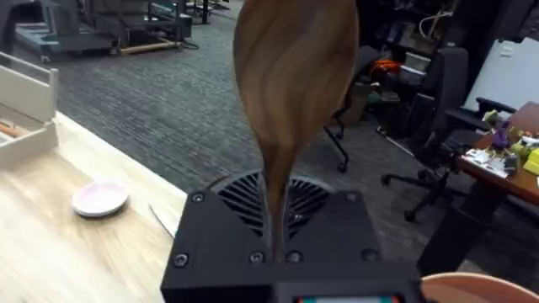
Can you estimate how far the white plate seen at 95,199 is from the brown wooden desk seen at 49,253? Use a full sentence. The white plate seen at 95,199 lies at a distance from the brown wooden desk seen at 49,253 of about 109 mm.
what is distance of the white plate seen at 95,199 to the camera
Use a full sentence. The photo places the white plate seen at 95,199 at a depth of 505 mm.
